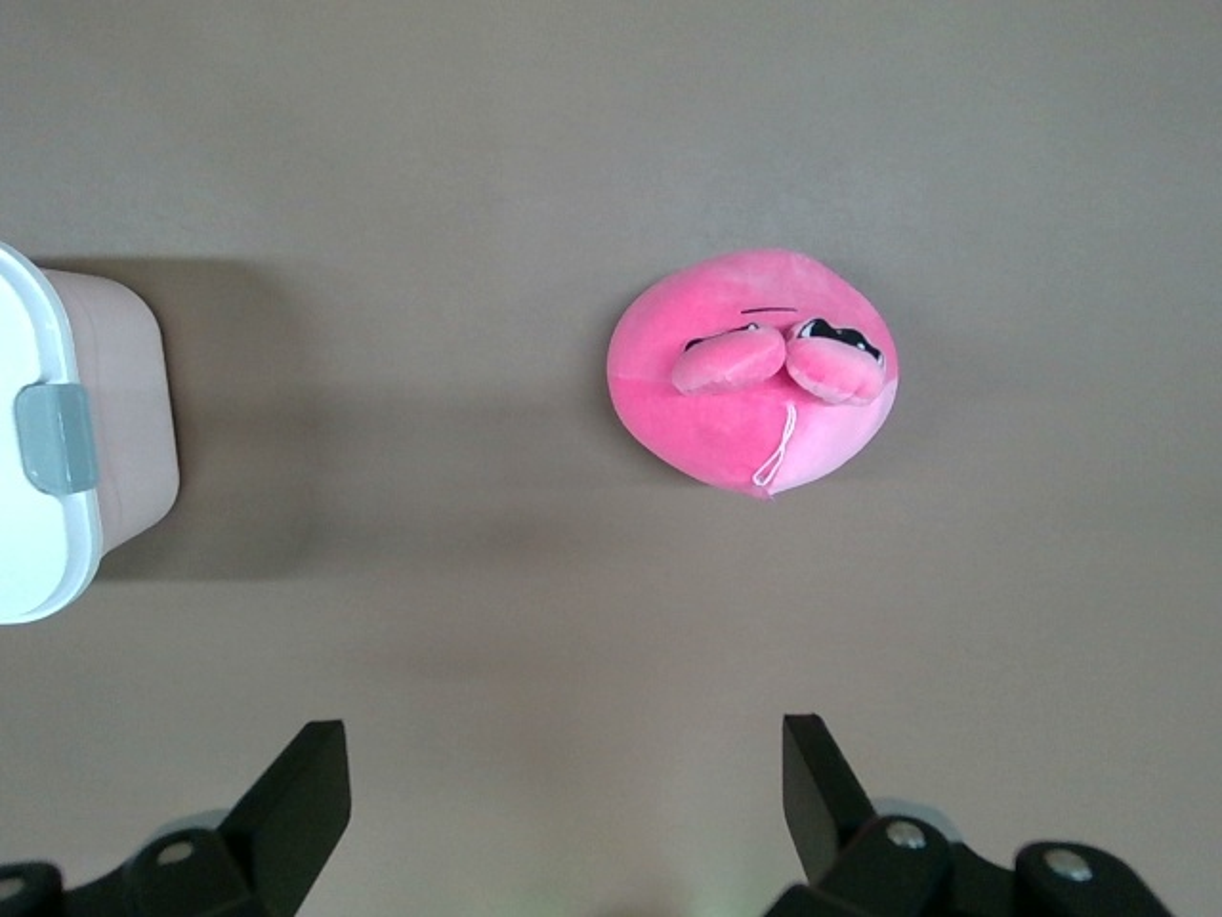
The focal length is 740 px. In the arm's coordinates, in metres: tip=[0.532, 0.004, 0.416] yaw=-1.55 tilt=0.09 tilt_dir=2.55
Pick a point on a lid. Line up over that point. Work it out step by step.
Lid: pixel (48, 453)
Going straight down, the gripper lands at: (625, 435)
Offset right in the picture ~ -0.325 m
Offset up in the picture ~ 0.019 m, after correcting for the viewing angle (in raw pixels, the point is below the landing spot)
Picture right, in the arm's axes = (cos(yaw), sin(yaw)) = (cos(-1.55), sin(-1.55)) = (0.021, -1.000)
Picture up, in the arm's axes = (-sin(yaw), cos(yaw)) = (1.000, 0.021)
Move = offset right * picture right + offset up * picture up = -0.325 * (0.021, -1.000) + 0.019 * (1.000, 0.021) = (0.012, 0.325) m
New position = tip + move = (0.532, 0.004) + (0.012, 0.325) = (0.544, 0.329) m
Length of the move = sqrt(0.012**2 + 0.325**2) = 0.325 m
Lined up to begin with (within 0.02 m)? 0.325 >= 0.02, so no
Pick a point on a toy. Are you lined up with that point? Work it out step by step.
Toy: pixel (753, 367)
Going straight down, the gripper lands at: (625, 435)
Offset right in the picture ~ 0.072 m
Offset up in the picture ~ 0.064 m
Picture right, in the arm's axes = (cos(yaw), sin(yaw)) = (cos(-1.55), sin(-1.55)) = (0.021, -1.000)
Picture up, in the arm's axes = (-sin(yaw), cos(yaw)) = (1.000, 0.021)
Move = offset right * picture right + offset up * picture up = 0.072 * (0.021, -1.000) + 0.064 * (1.000, 0.021) = (0.066, -0.071) m
New position = tip + move = (0.532, 0.004) + (0.066, -0.071) = (0.598, -0.067) m
Length of the move = sqrt(0.066**2 + (-0.071)**2) = 0.097 m
Lined up (within 0.02 m)? 0.097 >= 0.02, so no
